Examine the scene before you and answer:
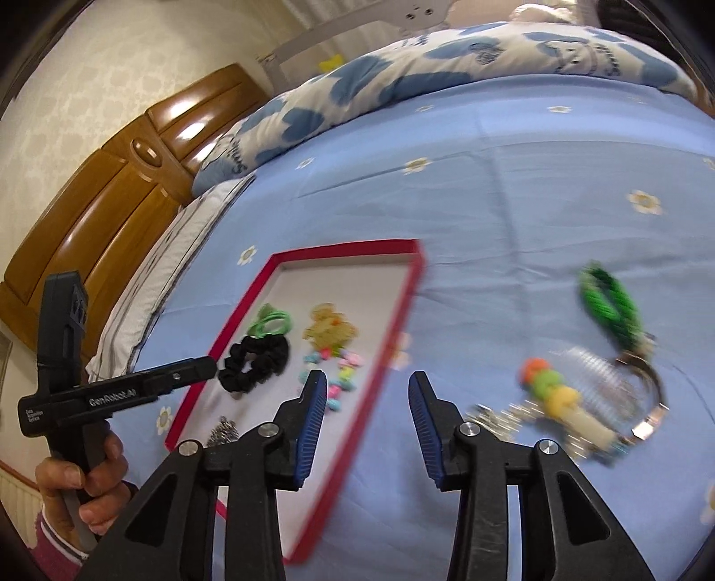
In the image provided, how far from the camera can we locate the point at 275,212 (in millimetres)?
498

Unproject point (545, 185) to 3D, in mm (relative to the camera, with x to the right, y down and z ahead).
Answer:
(206, -138, 240)

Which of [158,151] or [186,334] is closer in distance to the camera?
[186,334]

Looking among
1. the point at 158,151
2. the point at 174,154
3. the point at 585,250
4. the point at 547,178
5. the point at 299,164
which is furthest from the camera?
the point at 174,154

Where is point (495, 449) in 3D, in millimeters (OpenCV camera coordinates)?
(38, 41, 66)

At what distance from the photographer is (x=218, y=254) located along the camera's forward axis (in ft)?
1.73

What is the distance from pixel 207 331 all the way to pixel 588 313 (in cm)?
45.3

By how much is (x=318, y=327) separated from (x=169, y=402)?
0.904ft

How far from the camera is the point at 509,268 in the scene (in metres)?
0.21

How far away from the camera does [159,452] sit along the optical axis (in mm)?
253

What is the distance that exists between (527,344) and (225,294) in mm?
410

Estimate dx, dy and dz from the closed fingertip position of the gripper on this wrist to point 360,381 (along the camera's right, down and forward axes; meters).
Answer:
(-0.004, 0.022, 0.082)

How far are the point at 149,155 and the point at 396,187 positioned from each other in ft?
3.65

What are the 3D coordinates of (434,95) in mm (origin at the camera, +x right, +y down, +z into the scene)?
(187, -557, 550)

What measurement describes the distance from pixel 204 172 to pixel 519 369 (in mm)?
1083

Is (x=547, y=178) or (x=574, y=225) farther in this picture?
(x=547, y=178)

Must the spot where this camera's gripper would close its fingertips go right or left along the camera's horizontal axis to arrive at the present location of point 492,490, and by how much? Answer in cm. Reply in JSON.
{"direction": "right", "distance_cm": 3.1}

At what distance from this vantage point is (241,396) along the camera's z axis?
25.5cm

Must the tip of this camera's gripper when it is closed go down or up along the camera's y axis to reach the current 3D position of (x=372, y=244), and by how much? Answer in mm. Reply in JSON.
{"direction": "up", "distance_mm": 100}

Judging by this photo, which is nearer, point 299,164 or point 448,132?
point 448,132

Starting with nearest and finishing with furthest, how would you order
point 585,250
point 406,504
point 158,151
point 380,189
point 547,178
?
1. point 406,504
2. point 585,250
3. point 547,178
4. point 380,189
5. point 158,151

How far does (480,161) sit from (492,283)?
0.21 metres

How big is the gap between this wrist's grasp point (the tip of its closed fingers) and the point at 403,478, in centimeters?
8.2

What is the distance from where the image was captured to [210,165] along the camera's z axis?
794 mm

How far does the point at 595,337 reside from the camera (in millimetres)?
145

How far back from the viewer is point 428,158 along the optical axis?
14.64 inches

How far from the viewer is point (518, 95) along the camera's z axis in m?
0.40
